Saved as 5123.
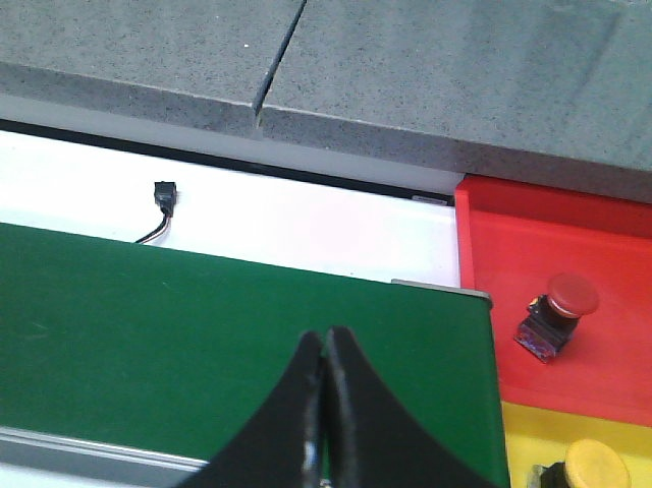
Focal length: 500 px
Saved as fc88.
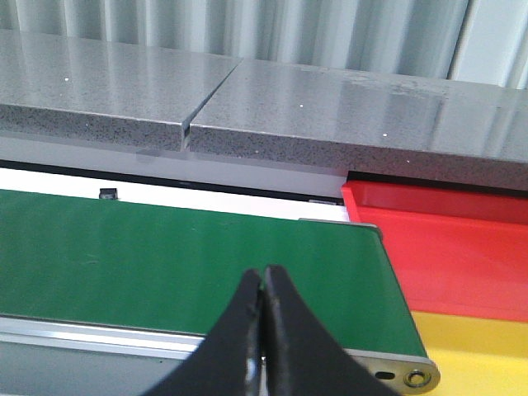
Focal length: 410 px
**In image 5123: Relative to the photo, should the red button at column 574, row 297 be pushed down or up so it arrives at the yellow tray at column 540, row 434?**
Down

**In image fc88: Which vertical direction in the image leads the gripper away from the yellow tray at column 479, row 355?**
Up

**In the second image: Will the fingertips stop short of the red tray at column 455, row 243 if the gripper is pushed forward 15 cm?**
Yes

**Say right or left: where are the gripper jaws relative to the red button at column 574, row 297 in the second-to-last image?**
Left

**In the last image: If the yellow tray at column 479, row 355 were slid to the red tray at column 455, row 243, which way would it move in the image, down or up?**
Up

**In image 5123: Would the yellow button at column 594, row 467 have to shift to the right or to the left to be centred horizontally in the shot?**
Left

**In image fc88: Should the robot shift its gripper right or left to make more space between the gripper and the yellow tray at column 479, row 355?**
Left

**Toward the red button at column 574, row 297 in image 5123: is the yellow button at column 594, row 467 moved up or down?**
Up

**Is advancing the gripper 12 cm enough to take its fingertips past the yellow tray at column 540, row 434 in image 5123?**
No

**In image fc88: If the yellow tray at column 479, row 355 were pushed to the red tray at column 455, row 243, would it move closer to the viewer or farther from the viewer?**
Farther

